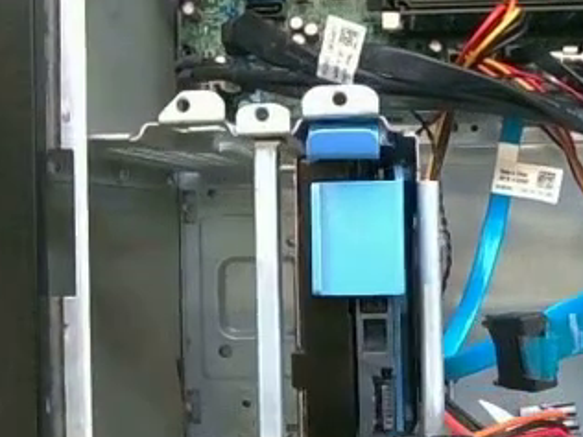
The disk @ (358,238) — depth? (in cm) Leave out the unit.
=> 16.7
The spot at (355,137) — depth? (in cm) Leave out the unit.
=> 16.3
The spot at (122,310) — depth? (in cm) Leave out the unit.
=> 25.3
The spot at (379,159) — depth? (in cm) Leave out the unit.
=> 17.0
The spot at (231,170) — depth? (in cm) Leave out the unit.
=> 31.2
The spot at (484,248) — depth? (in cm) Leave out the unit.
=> 26.0
